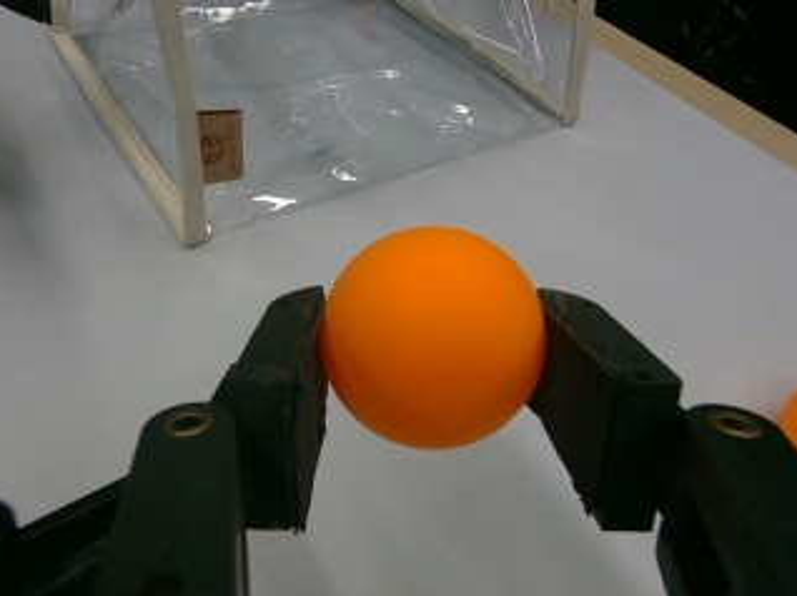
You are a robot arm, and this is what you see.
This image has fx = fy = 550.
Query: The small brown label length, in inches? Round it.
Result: Approximately 1 inch
